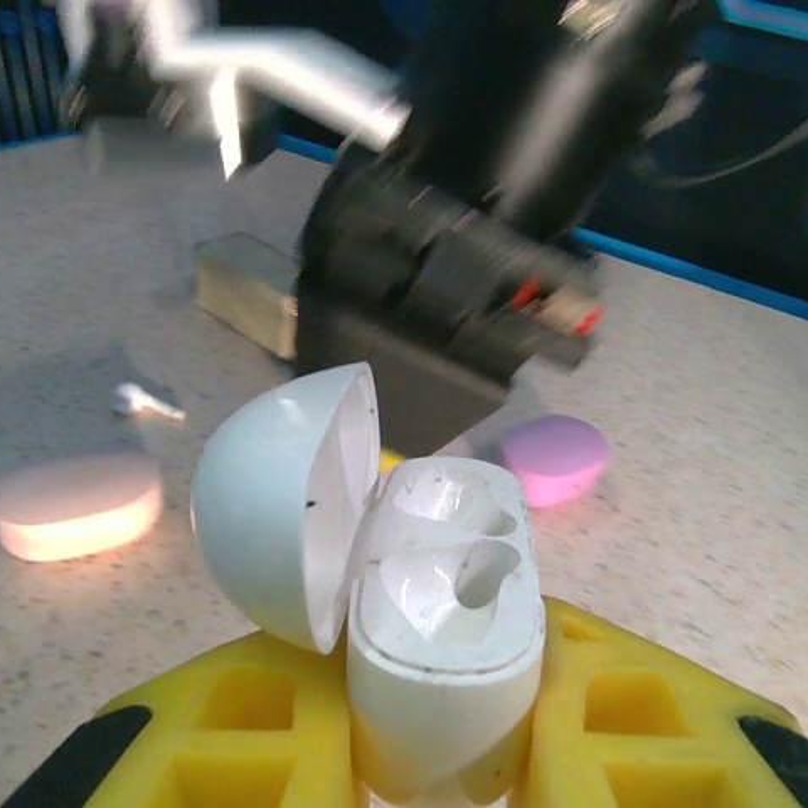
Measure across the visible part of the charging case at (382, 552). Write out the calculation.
Actual span ≈ 4.3 cm
Opposite edges: (264, 395), (517, 731)
Apparent span = √((517 − 264)² + (731 − 395)²) = 421 px
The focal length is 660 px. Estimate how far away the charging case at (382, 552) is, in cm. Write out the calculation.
Distance from the camera = focal length × actual span / apparent span = 660 × 4.3 / 421 = 6.7 cm
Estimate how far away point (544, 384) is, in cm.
40.5
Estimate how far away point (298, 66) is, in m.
0.13
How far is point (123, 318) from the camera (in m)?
0.38
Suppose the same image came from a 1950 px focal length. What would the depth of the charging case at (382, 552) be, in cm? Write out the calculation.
Distance from the camera = focal length × actual span / apparent span = 1950 × 4.3 / 421 = 19.9 cm
